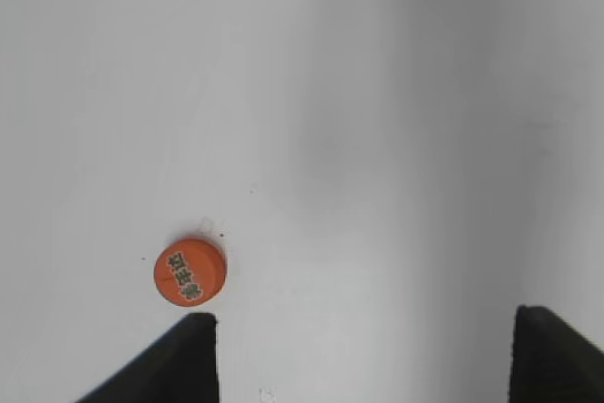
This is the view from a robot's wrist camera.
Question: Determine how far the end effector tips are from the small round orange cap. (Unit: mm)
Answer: 149 mm

